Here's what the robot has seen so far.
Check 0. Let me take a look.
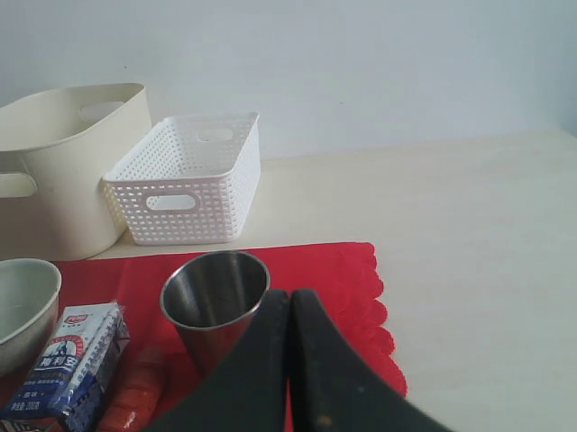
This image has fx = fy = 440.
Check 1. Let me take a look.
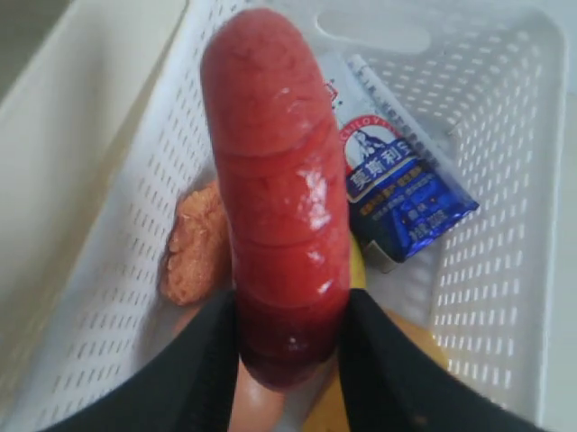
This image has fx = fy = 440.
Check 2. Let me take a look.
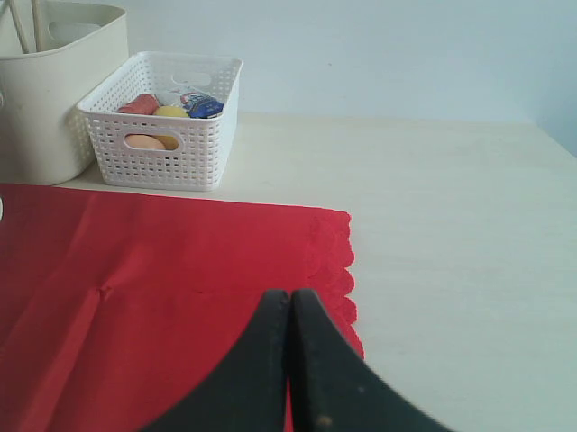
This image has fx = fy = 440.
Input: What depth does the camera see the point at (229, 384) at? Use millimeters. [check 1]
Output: 73
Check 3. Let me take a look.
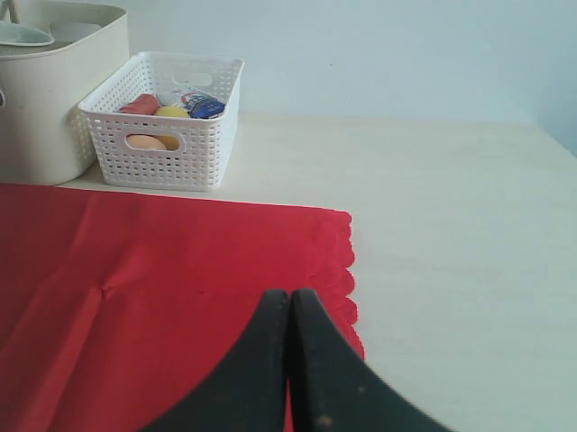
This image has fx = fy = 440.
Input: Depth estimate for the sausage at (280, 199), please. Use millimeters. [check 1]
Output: 84
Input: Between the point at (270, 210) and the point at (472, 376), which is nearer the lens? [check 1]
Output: point at (270, 210)
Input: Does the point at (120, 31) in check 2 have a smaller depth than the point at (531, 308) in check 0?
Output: no
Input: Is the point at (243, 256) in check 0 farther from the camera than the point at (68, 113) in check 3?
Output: no
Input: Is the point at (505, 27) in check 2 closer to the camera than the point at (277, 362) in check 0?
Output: no
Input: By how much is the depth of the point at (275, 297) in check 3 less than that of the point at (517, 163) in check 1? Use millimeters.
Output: 65
